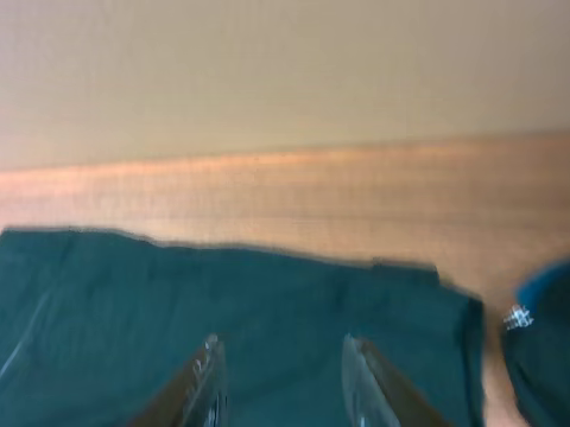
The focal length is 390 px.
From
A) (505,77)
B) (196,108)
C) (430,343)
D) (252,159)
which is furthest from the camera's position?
(252,159)

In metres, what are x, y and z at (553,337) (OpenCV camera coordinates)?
(0.200, 0.092, 0.280)

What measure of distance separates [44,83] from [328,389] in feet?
1.375

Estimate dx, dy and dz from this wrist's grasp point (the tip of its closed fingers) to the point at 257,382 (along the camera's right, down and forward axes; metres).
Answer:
(-0.025, 0.108, 0.231)

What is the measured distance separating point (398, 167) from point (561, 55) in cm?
17.8

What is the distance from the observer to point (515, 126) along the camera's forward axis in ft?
1.362

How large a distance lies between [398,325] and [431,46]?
0.250m

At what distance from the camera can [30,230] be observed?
0.439 meters

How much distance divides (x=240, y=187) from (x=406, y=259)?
0.667 feet

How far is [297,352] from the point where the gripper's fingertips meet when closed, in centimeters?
25.4

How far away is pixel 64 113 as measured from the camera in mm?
449

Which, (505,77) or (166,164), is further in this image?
(166,164)

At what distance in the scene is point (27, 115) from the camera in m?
0.457

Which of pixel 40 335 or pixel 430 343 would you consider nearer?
pixel 430 343

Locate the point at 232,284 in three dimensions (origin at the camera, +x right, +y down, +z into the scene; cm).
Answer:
(-5.0, 6.8, 37.1)

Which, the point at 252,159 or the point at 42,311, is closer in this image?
the point at 42,311

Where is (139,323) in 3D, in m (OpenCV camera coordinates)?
(-0.138, 0.104, 0.369)

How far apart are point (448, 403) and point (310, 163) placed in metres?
0.280

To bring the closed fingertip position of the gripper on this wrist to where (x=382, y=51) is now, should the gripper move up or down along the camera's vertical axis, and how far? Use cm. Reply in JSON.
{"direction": "up", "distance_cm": 18.4}

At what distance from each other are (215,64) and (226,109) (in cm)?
5.8

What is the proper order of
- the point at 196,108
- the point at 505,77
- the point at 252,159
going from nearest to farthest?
the point at 505,77, the point at 196,108, the point at 252,159

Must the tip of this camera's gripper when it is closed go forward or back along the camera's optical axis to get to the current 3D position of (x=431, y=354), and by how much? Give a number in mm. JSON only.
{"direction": "forward", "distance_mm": 217}

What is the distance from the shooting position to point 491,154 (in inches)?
16.46

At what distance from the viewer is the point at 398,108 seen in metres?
0.407

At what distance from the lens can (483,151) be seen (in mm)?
422

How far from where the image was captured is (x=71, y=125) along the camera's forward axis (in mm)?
465

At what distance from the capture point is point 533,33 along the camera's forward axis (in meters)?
0.324
